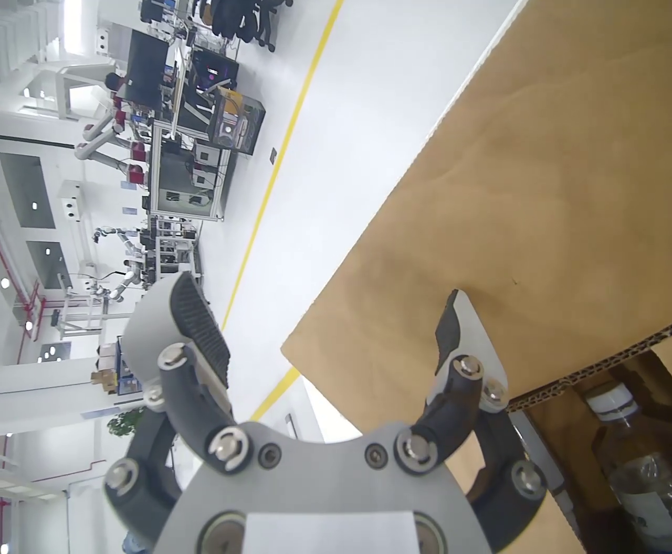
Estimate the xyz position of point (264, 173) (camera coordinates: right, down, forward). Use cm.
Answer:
(-56.9, -97.6, 229.4)

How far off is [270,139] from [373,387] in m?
2.476

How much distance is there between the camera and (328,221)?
1.536 metres

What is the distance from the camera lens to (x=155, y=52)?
2151 mm

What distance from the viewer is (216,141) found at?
240.7cm

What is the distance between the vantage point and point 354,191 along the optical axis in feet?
4.422

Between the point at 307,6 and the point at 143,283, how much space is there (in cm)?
478.0

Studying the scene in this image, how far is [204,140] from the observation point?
8.901 ft

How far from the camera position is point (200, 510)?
0.162ft

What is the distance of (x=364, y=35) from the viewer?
125.4cm

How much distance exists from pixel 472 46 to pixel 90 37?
5.990 meters

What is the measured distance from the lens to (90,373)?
480.0cm

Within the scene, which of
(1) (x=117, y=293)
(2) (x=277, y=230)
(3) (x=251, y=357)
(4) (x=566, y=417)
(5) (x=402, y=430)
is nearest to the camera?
(5) (x=402, y=430)

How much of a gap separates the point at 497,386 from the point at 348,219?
1.357m

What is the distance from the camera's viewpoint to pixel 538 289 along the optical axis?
99mm

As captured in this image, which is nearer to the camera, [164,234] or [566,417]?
[566,417]

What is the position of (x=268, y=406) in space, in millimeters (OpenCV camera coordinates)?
(-540, 1179, 2305)

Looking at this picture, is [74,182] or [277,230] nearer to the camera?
[277,230]

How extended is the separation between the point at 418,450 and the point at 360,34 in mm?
1836

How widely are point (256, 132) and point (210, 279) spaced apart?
255.9 centimetres

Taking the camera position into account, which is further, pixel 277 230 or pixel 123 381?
pixel 123 381

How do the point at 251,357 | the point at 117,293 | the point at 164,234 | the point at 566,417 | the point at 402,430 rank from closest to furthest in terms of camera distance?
1. the point at 402,430
2. the point at 566,417
3. the point at 251,357
4. the point at 117,293
5. the point at 164,234

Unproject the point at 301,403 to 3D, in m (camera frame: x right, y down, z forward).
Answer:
(-0.188, 0.913, 1.827)
